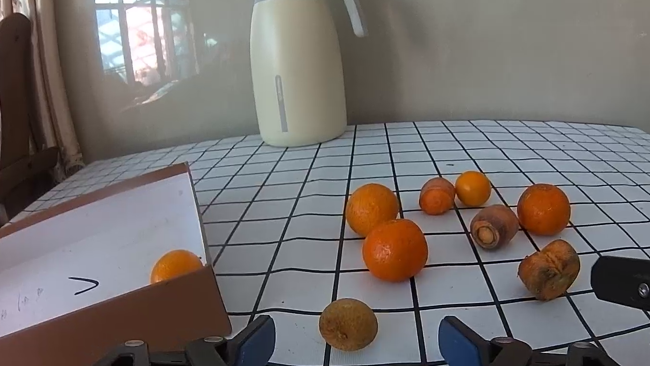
Input: If the camera's view of one object were obstructed by the other after lining them up, which would be doing the obstructing, the small orange located at [396, 249] or the jug?
Output: the small orange
Input: Were the small orange located at [396, 249] swapped with the jug, would the small orange located at [396, 249] move toward the left side of the frame?
Output: yes
Input: To slide the jug horizontally in the image until it touches the small orange located at [396, 249], which way does the jug move, left or right?
Output: right
Input: If you set aside whichever of the jug and the small orange located at [396, 249] is farther from the camera, is the small orange located at [396, 249] what remains?
Output: yes
Input: Reading the photo row by row from the top, which of the small orange located at [396, 249] or the jug would you reach first?
Output: the jug
